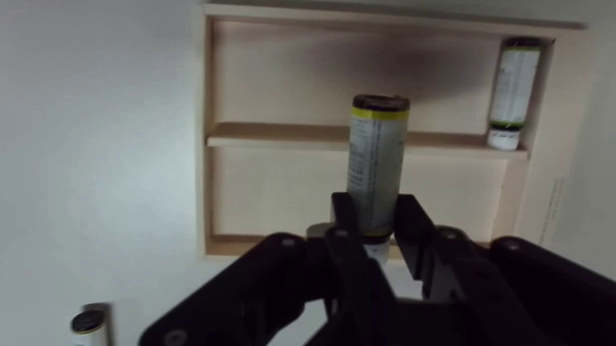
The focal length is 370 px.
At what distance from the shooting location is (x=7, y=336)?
310mm

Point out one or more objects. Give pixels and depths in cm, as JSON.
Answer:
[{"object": "white-labelled vial", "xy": [376, 165], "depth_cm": 16.0}, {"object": "tray", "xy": [201, 145], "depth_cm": 25.9}]

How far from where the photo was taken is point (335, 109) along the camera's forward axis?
0.930ft

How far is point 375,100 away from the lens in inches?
6.24

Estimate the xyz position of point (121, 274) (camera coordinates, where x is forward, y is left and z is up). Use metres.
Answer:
(0.306, 0.154, -0.084)

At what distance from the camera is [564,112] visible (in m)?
0.278

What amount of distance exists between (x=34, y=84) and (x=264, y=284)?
0.258 metres

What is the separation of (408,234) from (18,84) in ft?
0.921

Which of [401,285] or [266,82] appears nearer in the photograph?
[266,82]

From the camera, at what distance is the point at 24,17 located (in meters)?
0.250

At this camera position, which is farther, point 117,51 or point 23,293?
point 23,293

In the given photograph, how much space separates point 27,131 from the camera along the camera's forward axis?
269mm

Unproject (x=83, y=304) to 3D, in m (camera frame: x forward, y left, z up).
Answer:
(0.310, 0.188, -0.110)

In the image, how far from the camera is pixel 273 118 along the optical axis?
0.281m

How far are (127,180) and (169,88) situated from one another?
0.079 metres

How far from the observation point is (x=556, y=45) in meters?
0.264

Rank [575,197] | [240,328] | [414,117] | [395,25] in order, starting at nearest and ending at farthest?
[240,328]
[395,25]
[414,117]
[575,197]

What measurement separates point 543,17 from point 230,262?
0.303 meters
